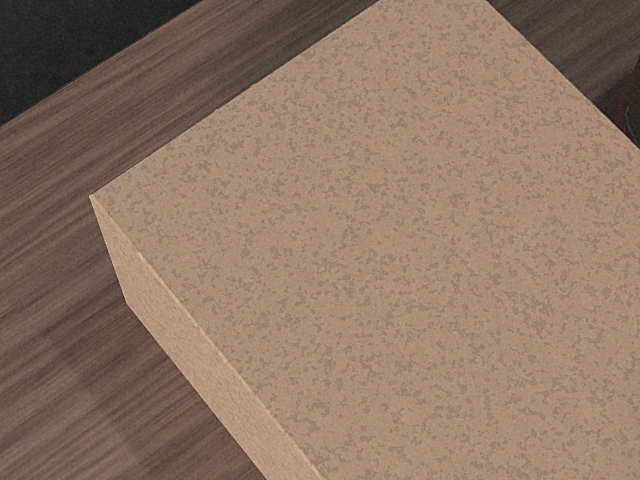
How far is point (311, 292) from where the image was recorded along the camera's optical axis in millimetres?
350

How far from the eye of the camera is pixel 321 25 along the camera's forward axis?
48.8 centimetres

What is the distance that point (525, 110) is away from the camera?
1.230ft

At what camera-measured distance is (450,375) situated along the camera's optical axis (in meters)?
0.340

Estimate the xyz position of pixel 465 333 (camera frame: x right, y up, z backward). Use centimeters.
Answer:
(4.0, -2.5, -34.5)

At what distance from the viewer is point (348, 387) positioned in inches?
13.34

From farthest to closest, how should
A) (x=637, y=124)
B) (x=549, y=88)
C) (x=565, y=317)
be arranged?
(x=637, y=124) > (x=549, y=88) > (x=565, y=317)

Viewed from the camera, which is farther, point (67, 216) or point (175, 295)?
point (67, 216)

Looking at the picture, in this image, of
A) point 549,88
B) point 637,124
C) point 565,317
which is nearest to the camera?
point 565,317

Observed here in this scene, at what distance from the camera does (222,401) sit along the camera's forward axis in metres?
0.390

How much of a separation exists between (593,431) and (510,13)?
20.8 centimetres

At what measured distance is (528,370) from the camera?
34.1 centimetres

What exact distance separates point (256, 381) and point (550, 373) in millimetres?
79

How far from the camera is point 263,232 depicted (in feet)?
1.173

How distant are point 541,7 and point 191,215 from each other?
19.8 cm

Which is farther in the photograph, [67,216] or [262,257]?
[67,216]

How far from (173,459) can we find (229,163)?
10.9 cm

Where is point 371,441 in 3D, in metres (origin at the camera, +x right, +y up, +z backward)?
(0.013, -0.053, -0.333)

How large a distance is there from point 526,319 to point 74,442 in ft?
0.528

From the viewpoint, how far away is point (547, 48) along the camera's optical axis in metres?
0.484

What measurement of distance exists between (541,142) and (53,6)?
1.242 ft

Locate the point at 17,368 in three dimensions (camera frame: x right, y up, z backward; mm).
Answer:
(-102, -43, -429)
